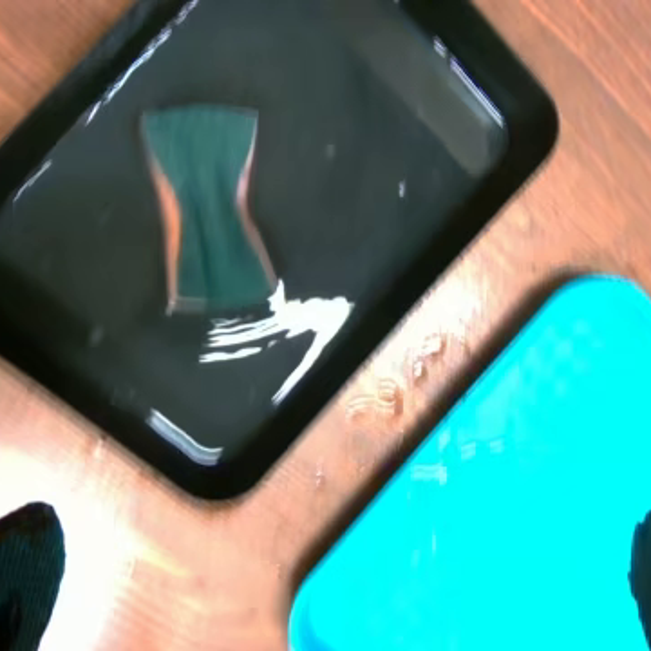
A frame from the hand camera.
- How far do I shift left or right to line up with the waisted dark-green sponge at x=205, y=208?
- Left: 2.8in
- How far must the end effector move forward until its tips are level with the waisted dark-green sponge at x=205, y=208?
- About 8.8in
